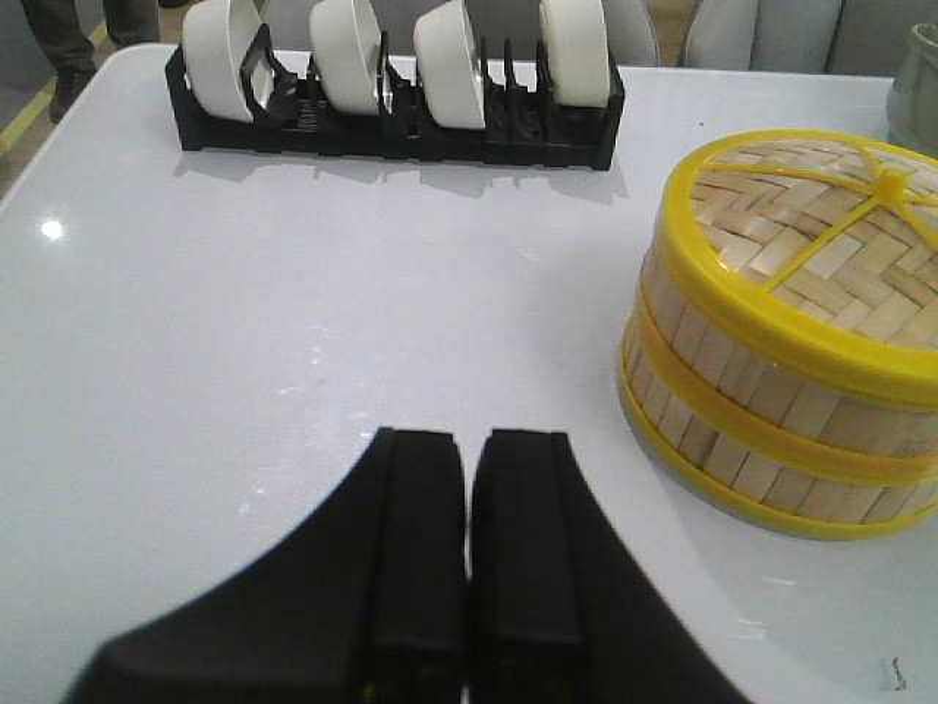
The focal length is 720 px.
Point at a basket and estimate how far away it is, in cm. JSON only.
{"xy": [780, 363], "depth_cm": 34.6}
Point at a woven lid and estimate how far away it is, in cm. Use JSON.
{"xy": [799, 235], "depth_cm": 36.8}
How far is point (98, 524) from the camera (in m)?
0.396
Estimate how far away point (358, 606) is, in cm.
7.2
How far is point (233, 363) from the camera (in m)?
0.486
